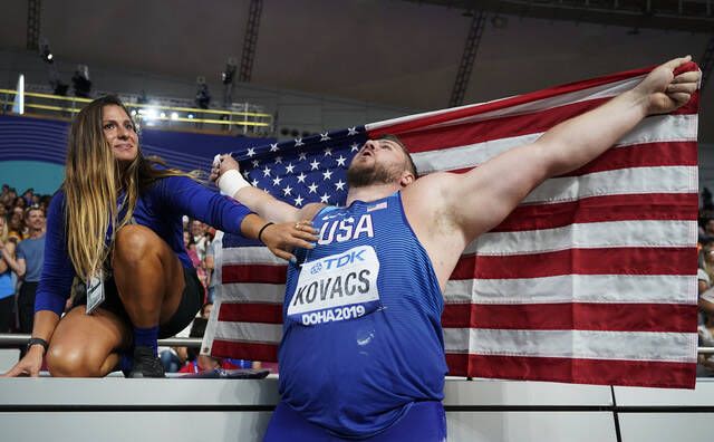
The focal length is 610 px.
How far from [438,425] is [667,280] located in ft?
3.06

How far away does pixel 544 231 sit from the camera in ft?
7.35

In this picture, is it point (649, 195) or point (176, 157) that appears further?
point (176, 157)

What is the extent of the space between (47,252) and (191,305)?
57 centimetres

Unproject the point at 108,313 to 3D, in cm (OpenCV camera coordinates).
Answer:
(-92, 34, 228)

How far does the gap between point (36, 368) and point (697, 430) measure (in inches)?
88.6

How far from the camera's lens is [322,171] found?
2877mm

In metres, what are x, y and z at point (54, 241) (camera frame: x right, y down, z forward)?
(-1.15, 0.08, 2.32)

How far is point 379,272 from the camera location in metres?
1.78

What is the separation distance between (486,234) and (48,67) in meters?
12.2

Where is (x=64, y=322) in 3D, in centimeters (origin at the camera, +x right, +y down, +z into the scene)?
(-106, 37, 222)

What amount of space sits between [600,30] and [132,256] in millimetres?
12694

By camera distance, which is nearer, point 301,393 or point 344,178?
point 301,393

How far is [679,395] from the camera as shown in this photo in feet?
6.98

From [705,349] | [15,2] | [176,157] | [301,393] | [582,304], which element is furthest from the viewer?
[15,2]

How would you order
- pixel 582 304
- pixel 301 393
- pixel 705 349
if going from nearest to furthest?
pixel 301 393
pixel 582 304
pixel 705 349

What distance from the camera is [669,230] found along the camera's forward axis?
6.77 ft

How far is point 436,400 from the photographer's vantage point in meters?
1.75

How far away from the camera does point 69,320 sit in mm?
2217

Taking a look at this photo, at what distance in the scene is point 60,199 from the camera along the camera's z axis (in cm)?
235

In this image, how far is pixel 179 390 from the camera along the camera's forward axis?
1.87m

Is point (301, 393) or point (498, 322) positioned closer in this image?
point (301, 393)

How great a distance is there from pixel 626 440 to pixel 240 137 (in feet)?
26.0
